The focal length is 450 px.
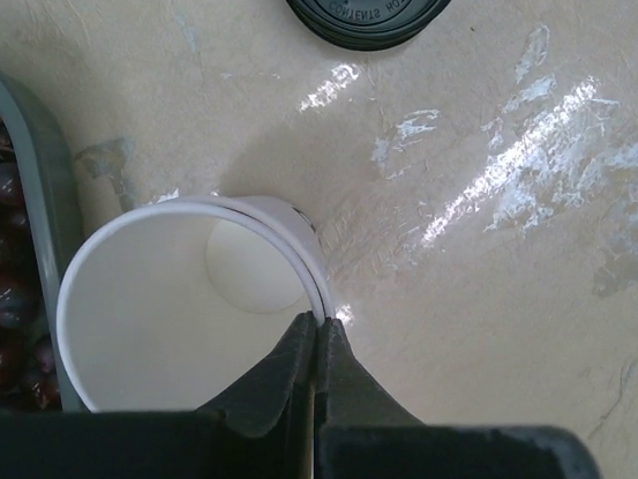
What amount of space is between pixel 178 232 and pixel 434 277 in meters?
0.157

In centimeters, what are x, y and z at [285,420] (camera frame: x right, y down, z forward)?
(-0.5, 2.6, 6.6)

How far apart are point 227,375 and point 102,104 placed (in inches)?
6.47

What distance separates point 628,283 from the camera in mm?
277

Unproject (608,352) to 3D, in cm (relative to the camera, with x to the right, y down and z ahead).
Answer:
(19.5, 7.6, 28.9)

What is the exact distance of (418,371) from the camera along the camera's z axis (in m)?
0.291

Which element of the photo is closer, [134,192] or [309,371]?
[309,371]

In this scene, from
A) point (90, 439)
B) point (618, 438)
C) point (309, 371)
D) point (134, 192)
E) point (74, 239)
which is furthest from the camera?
point (618, 438)

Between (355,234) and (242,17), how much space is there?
0.437 feet

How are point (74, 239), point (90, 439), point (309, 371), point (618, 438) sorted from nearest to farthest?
point (90, 439), point (309, 371), point (74, 239), point (618, 438)

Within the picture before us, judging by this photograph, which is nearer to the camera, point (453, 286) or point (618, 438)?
point (453, 286)

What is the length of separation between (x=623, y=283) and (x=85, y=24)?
1.146 feet

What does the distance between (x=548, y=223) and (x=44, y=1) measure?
30.4cm

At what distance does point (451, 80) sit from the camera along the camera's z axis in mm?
248

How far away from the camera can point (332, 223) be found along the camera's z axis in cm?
26.7

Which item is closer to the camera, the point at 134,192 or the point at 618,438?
the point at 134,192

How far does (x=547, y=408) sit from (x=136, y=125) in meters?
0.317

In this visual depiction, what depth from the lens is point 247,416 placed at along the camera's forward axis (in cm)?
6.9

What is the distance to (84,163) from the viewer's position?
0.258 metres

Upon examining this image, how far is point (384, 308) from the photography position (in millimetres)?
280

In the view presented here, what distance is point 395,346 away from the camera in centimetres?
28.6

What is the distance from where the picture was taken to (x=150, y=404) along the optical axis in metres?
0.166

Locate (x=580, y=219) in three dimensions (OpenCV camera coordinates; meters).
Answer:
(0.161, -0.012, 0.267)
